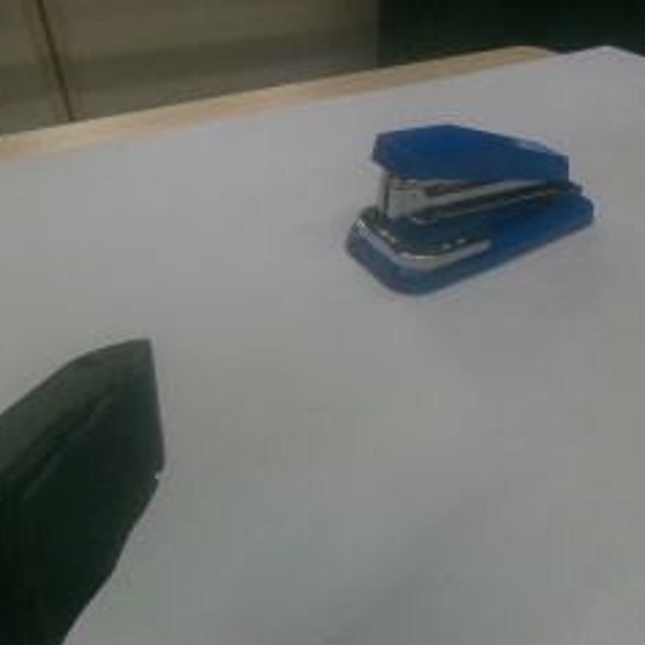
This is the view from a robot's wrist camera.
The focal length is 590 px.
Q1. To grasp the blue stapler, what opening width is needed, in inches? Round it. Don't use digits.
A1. Three inches.

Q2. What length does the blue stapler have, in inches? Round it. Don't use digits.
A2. Four inches.

